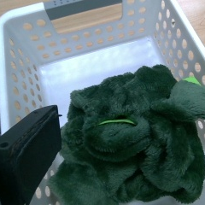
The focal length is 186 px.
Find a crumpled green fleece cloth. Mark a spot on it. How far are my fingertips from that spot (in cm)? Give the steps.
Where the fingertips would meet: pixel (138, 114), depth ≈ 11.4 cm
Crumpled green fleece cloth: pixel (133, 141), depth ≈ 11.8 cm
Forward = object depth - fingertip depth = 11.8 - 11.4 = 0.4 cm
Right of the fingertips ≈ -0.2 cm
Down from the fingertips ≈ 1.7 cm
Straight-line distance = √(forward² + right² + down²) = √(0.4² + (-0.2)² + 1.7²) = 1.8 cm
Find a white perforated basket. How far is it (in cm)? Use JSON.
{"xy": [27, 64], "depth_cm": 20.7}
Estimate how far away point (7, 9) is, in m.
0.287
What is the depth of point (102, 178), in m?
0.143
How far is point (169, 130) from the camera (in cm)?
12.0
